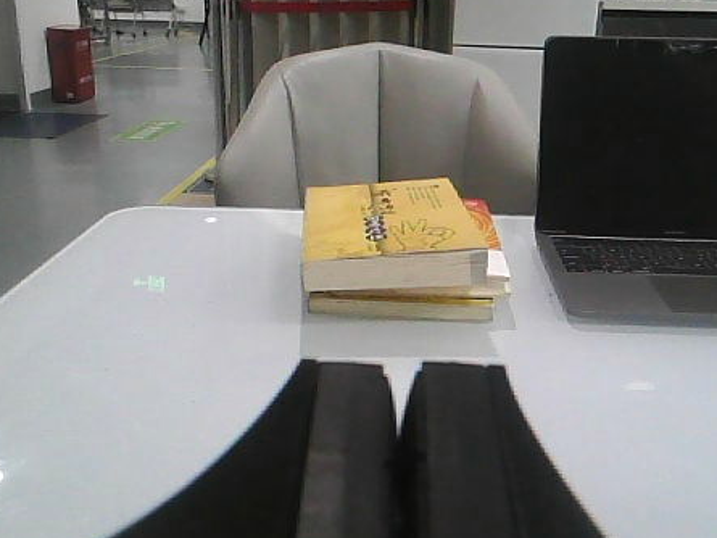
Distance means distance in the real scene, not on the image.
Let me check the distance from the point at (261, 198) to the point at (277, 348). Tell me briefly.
I'd say 21.4 in.

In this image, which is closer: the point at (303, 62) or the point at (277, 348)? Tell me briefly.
The point at (277, 348), by the look of it.

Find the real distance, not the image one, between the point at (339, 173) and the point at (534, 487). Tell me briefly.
44.1 in

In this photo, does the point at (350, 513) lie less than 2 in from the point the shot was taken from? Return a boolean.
False

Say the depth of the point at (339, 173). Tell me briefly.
It's 47.0 in away.

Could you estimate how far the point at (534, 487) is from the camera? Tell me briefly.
Roughly 3.4 in.

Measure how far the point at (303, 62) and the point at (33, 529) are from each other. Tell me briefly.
Roughly 35.1 in.

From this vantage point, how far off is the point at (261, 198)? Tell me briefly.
Maybe 44.0 in.

